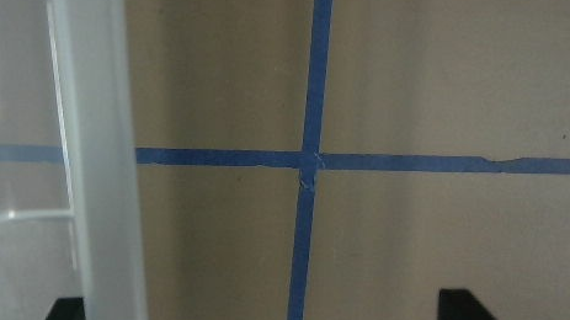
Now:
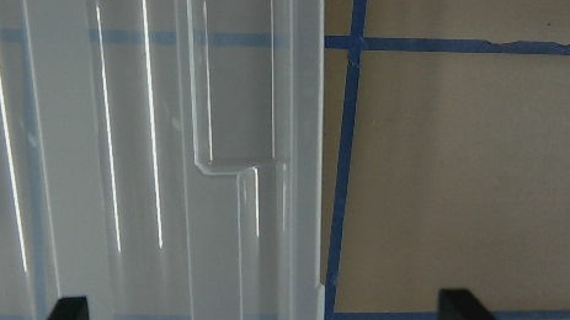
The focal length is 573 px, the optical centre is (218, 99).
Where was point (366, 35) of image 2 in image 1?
[322, 150]
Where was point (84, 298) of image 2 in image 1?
on the gripper
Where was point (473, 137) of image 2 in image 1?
[463, 274]
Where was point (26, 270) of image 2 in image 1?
out of view
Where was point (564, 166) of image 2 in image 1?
out of view
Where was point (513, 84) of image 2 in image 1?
[516, 210]
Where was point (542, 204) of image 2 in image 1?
out of view
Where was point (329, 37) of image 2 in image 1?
[274, 153]
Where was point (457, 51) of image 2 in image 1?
[442, 170]
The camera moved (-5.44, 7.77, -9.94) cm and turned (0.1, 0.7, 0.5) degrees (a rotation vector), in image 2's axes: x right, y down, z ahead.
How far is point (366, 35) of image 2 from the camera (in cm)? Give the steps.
In image 1: (322, 150)
Lens distortion: small
Without the rotation = (322, 150) rotated by (-0.1, -0.7, -0.5) degrees = (315, 150)
Parallax in y = 150 - 35 = 115 px
Pixels from centre = 150 - 99 = 51 px
Depth = (focal length · move down - pixels from centre · move ahead) / parallax = (573 · 7.77 - 51 · (-9.94)) / 115 = (4452.21 - (-506.94)) / 115 = 4959.15 / 115 = 43.1 cm
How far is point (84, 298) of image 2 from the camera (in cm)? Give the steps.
In image 1: it moves with the camera, so can't triangulate
Depth ≈ 14.5 cm
